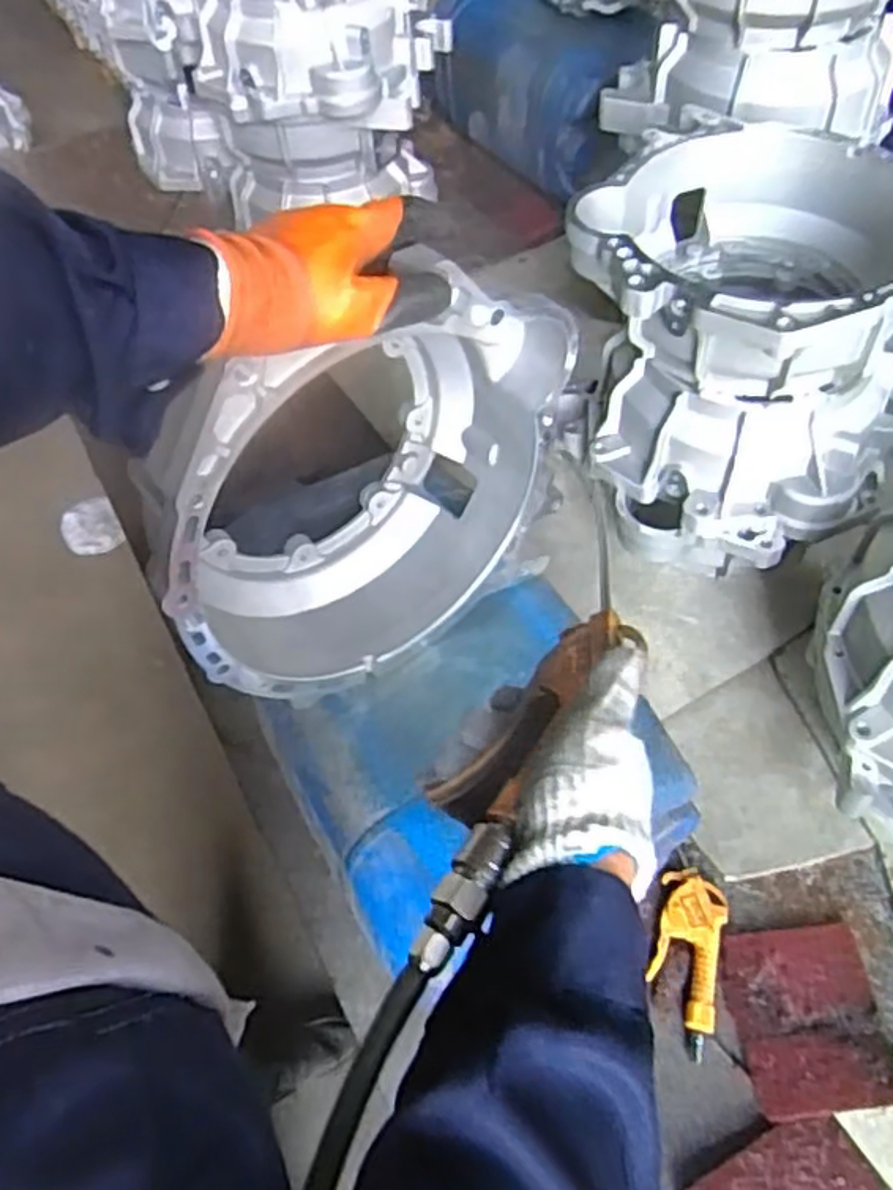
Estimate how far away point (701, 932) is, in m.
0.810
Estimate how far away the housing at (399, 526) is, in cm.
65.4
